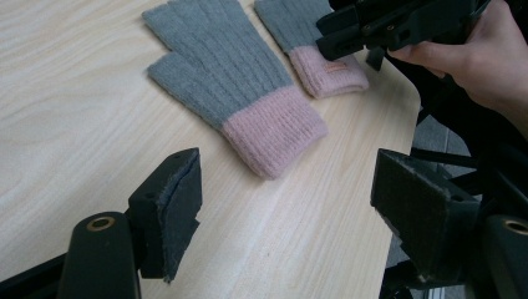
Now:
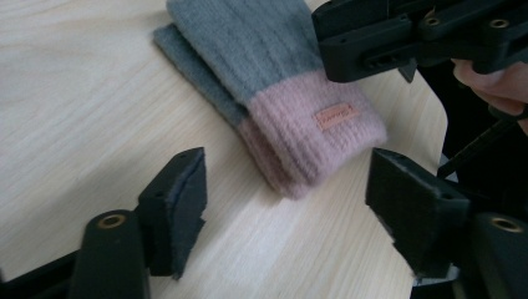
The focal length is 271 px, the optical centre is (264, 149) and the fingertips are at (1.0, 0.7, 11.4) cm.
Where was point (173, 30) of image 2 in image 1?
[162, 64]
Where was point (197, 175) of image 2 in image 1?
[191, 175]
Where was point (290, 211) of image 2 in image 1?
[272, 189]
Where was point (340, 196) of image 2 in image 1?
[316, 175]
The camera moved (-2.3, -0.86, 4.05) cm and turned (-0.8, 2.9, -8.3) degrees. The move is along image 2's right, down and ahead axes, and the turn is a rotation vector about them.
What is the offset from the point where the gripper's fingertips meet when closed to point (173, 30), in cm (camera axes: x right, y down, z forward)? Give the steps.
Same point in image 1: (162, 64)
Lens distortion: small, but there's too little parallax to triangulate reliably
Estimated depth ≈ 14.3 cm
Right of the camera = (x − centre x) × depth ÷ focal length = (173 − 264) × 14.3 ÷ 271 = -4.8 cm
Down from the camera = (y − centre y) × depth ÷ focal length = (30 − 149) × 14.3 ÷ 271 = -6.3 cm
Offset = (right, down, depth) − fingertips = (-4.8, -6.3, 14.3) − (1.0, 0.7, 11.4) = (-5.8, -7.0, 2.9) cm
If I closed now, would that point be between the fingertips? no
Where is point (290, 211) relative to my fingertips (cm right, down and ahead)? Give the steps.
Same point in image 1: (272, 189)
Lens distortion: small
With the camera's turn undone = (272, 189) rotated by (0.8, -2.9, 8.3) degrees = (253, 185)
Disparity in x = 253 − 290 = -37 px
Pixels from centre = 253 − 264 = -11 px
Depth = (focal length × move right − pixels from centre × move ahead) ÷ disparity = (271 × (-2.3) − (-11) × 4.05) ÷ (-37) = (-623.3 − (-44.55)) ÷ (-37) = -578.75 ÷ (-37) = 15.6 cm
Right of the camera = (x − centre x) × depth ÷ focal length = (290 − 264) × 15.6 ÷ 271 = 1.5 cm
Down from the camera = (y − centre y) × depth ÷ focal length = (211 − 149) × 15.6 ÷ 271 = 3.6 cm
Offset = (right, down, depth) − fingertips = (1.5, 3.6, 15.6) − (1.0, 0.7, 11.4) = (0.5, 2.9, 4.2) cm
If I closed now, would that point be between the fingertips? no
